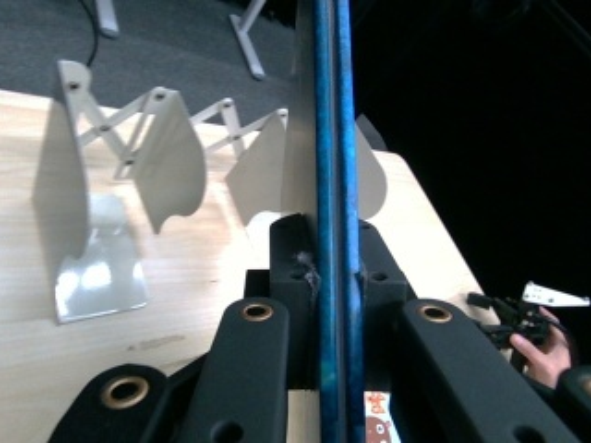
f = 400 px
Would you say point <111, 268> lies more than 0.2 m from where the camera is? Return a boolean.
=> True
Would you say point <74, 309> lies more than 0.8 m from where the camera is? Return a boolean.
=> False
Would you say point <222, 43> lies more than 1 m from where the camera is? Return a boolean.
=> True
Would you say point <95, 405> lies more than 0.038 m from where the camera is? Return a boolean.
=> True
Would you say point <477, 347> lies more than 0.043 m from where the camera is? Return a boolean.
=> True
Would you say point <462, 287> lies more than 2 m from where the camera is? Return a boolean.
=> False
